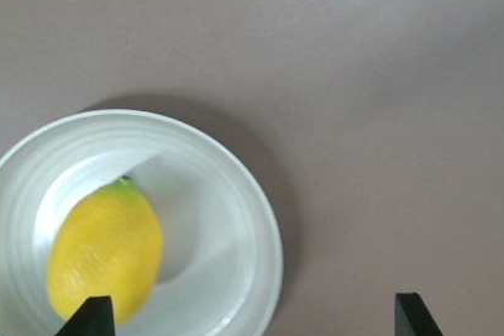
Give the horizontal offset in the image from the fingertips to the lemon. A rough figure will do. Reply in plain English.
It comes to 9 centimeters to the left.
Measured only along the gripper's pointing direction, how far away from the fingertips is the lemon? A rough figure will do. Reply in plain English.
About 12 centimeters along the axis.
